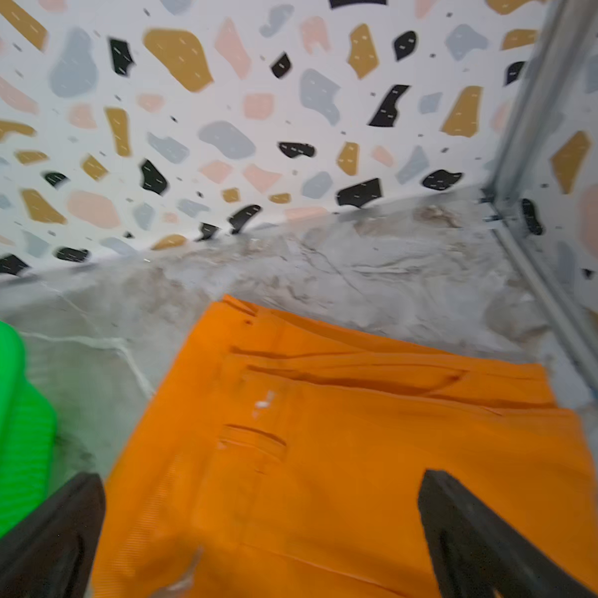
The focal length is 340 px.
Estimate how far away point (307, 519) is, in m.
0.22
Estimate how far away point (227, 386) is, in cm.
28.5
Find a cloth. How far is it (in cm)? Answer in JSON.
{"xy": [302, 418], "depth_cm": 25.5}
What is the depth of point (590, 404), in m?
0.25
